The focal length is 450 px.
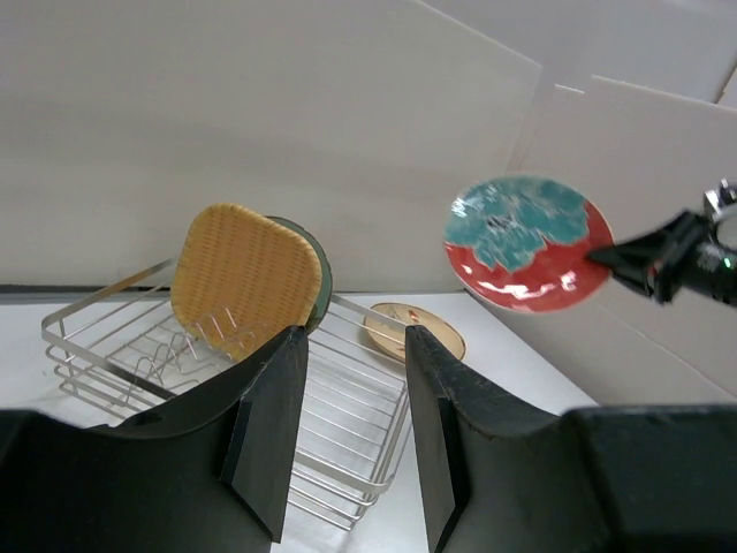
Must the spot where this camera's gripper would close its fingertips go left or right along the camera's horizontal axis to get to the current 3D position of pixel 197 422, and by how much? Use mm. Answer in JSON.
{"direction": "left", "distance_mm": 21}

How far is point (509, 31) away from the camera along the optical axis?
867 millimetres

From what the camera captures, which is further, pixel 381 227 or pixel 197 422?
pixel 381 227

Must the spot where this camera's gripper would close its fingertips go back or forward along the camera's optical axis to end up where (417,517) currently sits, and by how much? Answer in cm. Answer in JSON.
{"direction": "forward", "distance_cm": 36.6}

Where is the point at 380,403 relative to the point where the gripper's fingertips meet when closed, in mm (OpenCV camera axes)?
(19, 164, 523)

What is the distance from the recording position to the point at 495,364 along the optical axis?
875 millimetres

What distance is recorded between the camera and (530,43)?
2.972ft

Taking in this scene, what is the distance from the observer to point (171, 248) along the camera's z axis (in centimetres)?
73.5

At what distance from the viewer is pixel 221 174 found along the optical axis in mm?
717

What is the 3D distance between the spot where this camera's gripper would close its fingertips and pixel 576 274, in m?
0.462

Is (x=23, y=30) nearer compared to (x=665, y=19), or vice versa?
(x=23, y=30)

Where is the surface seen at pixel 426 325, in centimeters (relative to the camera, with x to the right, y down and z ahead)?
(10.8, 8.4, 89.3)

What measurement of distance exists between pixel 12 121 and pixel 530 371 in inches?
35.83

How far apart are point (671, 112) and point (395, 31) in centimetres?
49.9

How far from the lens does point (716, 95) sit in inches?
48.07

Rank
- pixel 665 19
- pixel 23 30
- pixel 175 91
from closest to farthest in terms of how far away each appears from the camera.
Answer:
1. pixel 23 30
2. pixel 175 91
3. pixel 665 19

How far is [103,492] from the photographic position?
0.043 metres

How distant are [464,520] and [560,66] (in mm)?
1108

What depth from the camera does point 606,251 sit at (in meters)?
0.538

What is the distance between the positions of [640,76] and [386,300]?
83.4 centimetres

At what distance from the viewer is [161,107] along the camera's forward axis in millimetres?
626

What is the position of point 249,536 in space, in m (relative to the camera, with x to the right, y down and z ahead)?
(-0.022, 0.046, 0.081)

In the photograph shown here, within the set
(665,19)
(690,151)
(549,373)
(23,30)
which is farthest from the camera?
(665,19)

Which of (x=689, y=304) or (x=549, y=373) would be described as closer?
(x=689, y=304)

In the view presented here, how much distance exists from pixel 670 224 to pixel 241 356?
0.560m

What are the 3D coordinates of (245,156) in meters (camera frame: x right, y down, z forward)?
(-0.203, -0.204, 0.723)

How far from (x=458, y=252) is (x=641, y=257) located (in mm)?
207
